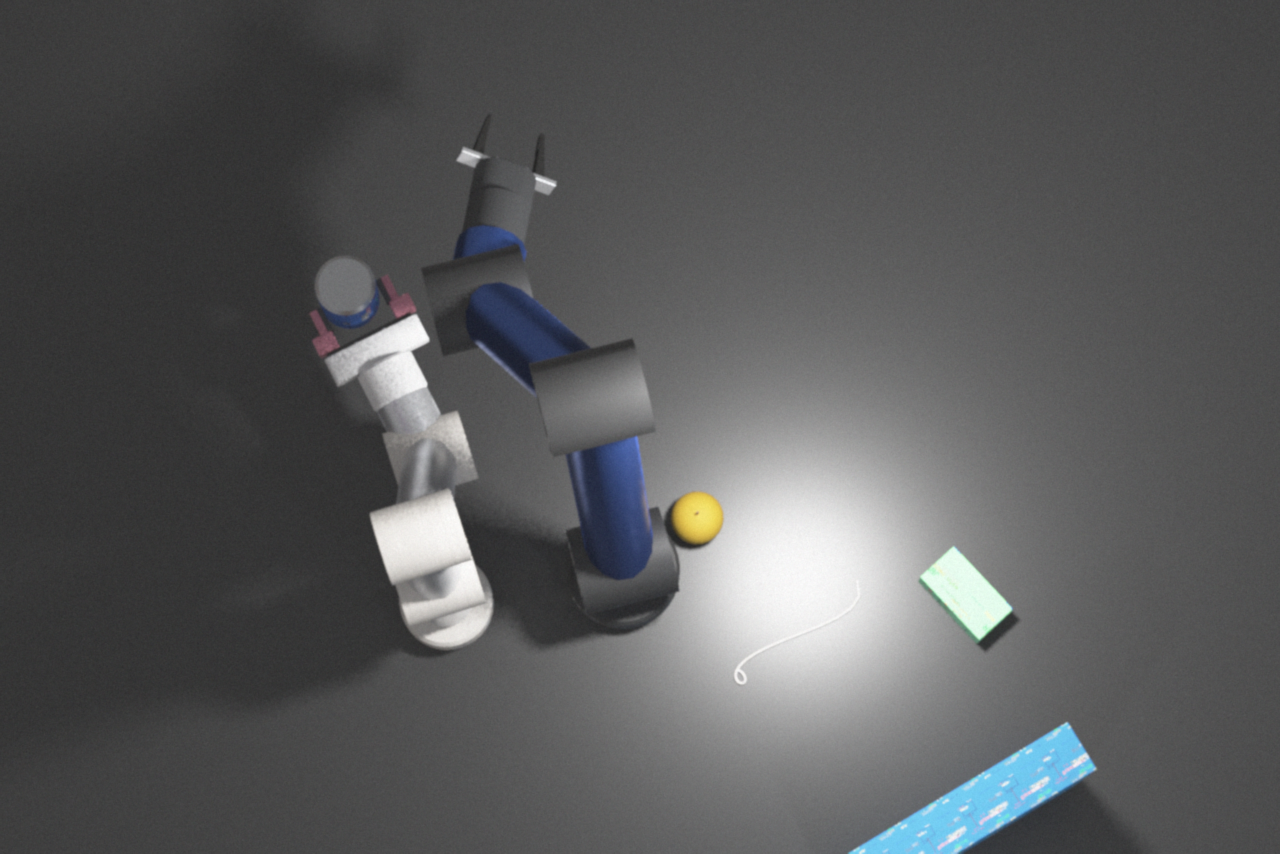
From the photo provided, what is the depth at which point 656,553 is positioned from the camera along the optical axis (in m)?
3.669

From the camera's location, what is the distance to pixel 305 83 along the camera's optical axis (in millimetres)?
3921

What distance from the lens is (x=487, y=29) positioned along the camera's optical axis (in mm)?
3933

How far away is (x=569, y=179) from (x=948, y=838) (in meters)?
0.898

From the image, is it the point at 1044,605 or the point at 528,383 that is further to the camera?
the point at 1044,605

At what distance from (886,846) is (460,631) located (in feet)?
1.803

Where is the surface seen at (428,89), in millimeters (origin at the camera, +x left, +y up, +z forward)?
(247, 394, 3919)

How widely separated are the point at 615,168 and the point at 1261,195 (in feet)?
2.457

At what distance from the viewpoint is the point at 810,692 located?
378.0 centimetres

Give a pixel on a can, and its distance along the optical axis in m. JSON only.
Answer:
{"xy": [347, 292], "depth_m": 3.655}

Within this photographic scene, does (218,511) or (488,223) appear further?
(218,511)

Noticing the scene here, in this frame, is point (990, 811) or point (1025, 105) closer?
point (990, 811)

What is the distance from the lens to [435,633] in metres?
3.760

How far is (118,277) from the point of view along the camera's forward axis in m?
3.877

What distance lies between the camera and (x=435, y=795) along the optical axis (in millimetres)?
3760

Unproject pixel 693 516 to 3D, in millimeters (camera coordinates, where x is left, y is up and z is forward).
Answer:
(-60, -100, 3764)

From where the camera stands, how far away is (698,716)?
3776 mm

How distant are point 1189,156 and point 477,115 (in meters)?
0.829
